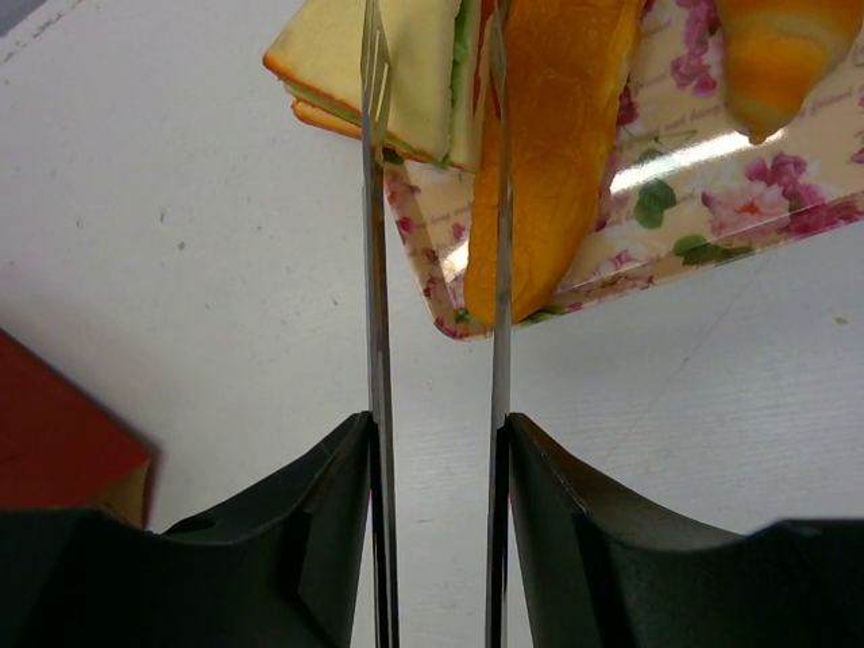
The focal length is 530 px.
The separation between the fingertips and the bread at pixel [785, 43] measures 19.1 cm.
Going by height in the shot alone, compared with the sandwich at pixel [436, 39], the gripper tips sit lower.
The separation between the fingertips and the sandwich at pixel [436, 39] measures 14.7 cm.
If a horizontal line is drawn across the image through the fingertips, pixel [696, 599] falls below it.
